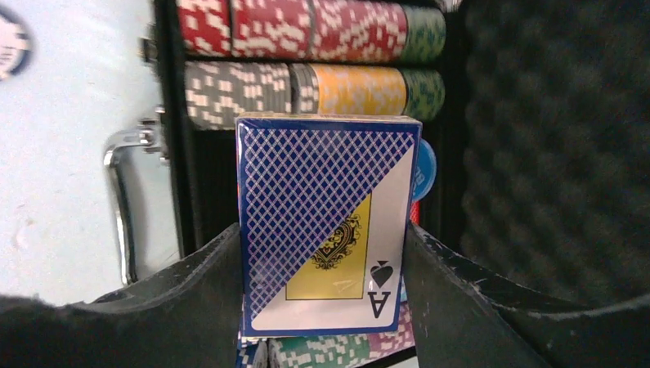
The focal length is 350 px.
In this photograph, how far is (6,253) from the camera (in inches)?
7.95

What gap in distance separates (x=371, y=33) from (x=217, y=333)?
0.663ft

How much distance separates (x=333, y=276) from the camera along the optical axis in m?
0.136

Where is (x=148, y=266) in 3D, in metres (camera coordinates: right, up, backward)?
(-0.118, -0.055, -0.234)

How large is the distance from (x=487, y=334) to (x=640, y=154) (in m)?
0.182

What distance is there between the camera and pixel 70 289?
8.57 inches

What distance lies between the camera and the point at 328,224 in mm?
130

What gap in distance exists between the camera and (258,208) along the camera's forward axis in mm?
126

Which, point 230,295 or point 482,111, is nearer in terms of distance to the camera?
point 230,295

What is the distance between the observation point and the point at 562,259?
0.223m

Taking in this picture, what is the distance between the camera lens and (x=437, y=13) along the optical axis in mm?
255

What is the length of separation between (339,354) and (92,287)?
173 millimetres

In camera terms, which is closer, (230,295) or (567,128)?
(230,295)

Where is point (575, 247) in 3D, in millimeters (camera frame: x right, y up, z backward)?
(155, -39, -215)

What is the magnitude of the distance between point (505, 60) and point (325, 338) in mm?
234

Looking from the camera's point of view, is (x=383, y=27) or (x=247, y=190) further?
(x=383, y=27)

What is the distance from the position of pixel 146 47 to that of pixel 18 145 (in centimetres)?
9.3

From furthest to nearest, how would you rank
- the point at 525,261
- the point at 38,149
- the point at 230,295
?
the point at 525,261 → the point at 38,149 → the point at 230,295

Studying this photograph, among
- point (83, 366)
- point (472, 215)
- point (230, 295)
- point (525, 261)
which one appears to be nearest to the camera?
point (83, 366)

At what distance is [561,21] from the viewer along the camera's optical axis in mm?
207

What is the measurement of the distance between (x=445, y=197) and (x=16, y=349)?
27.5 cm

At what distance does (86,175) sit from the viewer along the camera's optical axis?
0.213 meters

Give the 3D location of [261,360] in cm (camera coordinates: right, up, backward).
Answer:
(-4.4, -12.2, -24.1)
